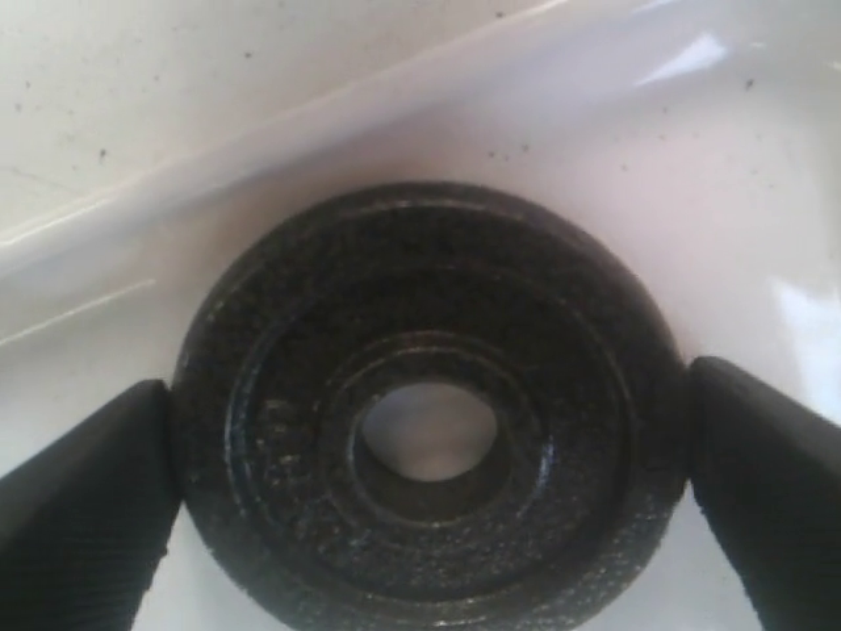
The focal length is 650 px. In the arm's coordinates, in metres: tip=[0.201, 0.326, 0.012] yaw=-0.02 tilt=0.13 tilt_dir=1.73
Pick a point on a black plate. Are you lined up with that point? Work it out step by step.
Black plate: at (429, 420)
Where the gripper would land: (414, 458)
Offset right in the picture ≈ 0.003 m
Offset up in the picture ≈ 0.007 m
Picture right, in the arm's axes = (cos(yaw), sin(yaw)) = (cos(-0.02), sin(-0.02)) = (1.000, -0.020)
Picture up, in the arm's axes = (-sin(yaw), cos(yaw)) = (0.020, 1.000)
Move = offset right × picture right + offset up × picture up = 0.003 × (1.000, -0.020) + 0.007 × (0.020, 1.000) = (0.003, 0.007) m
Goal = tip + move = (0.201, 0.326) + (0.003, 0.007) = (0.204, 0.333) m
Length of the move = √(0.003² + 0.007²) = 0.008 m
Lined up (within 0.02 m)? 0.008 < 0.02, so yes
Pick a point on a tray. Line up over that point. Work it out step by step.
Tray: at (736, 171)
Where the gripper would land: (414, 458)
Offset right in the picture ≈ 0.056 m
Offset up in the picture ≈ 0.053 m
Picture right, in the arm's axes = (cos(yaw), sin(yaw)) = (cos(-0.02), sin(-0.02)) = (1.000, -0.020)
Picture up, in the arm's axes = (-sin(yaw), cos(yaw)) = (0.020, 1.000)
Move = offset right × picture right + offset up × picture up = 0.056 × (1.000, -0.020) + 0.053 × (0.020, 1.000) = (0.057, 0.052) m
Goal = tip + move = (0.201, 0.326) + (0.057, 0.052) = (0.258, 0.378) m
Length of the move = √(0.057² + 0.052²) = 0.077 m
Lined up to begin with (within 0.02 m)? 0.077 ≥ 0.02, so no
